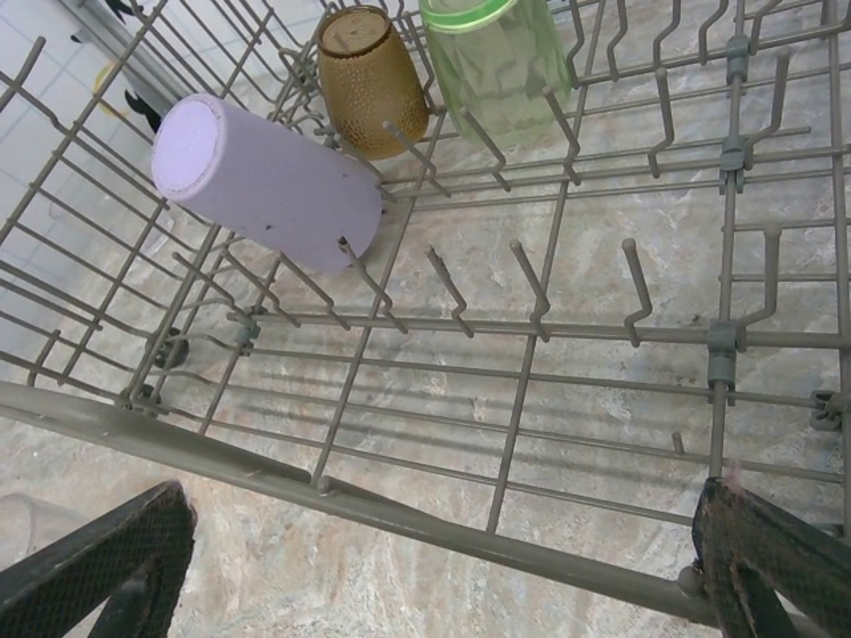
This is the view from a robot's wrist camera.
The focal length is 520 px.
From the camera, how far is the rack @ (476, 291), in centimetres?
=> 34.8 cm.
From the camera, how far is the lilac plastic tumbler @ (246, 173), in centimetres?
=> 27.9 cm.
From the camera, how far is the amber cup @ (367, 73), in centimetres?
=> 32.9 cm.
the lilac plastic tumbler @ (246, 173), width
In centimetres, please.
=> 6.7 cm.
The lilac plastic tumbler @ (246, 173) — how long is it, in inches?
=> 5.8 in.
